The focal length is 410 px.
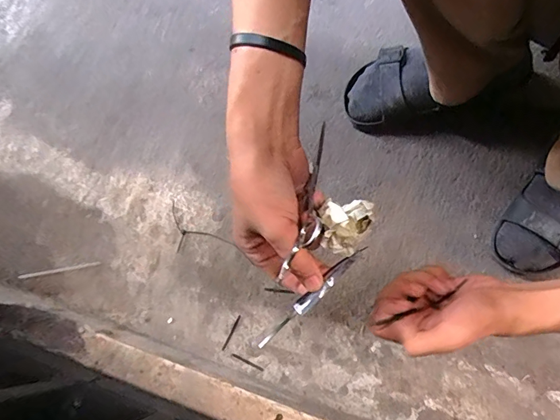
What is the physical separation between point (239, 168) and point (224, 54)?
0.404 meters

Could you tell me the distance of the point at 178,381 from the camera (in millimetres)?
462

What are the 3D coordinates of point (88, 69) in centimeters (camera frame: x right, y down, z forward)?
(-28.7, -21.6, 69.6)

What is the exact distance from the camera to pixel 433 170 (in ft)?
1.857

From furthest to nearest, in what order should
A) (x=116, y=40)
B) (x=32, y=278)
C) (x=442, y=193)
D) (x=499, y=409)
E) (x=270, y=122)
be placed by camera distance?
(x=116, y=40)
(x=32, y=278)
(x=442, y=193)
(x=499, y=409)
(x=270, y=122)

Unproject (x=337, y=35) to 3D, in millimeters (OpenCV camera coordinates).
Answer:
(94, -272, 645)

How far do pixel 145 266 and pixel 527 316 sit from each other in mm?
480

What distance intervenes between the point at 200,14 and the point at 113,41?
0.143 metres

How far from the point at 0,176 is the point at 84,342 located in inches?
12.97

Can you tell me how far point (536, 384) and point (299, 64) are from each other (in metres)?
0.478

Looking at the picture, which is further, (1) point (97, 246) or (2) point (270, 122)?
(1) point (97, 246)

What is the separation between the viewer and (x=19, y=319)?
1.569 feet

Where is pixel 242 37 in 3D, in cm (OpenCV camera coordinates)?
(-2.7, -13.3, 33.1)

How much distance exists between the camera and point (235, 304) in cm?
55.5

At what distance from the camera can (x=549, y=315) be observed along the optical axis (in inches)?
12.53

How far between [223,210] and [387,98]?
0.277 m

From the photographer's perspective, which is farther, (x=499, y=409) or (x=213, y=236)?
(x=213, y=236)

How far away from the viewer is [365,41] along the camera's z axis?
64.0cm

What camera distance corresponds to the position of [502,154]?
0.561m

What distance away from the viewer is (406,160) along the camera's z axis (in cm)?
57.7

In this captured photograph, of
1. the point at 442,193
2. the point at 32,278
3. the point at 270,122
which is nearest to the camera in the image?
the point at 270,122

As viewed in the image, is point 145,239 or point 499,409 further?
point 145,239

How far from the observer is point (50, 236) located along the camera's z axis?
0.634 meters
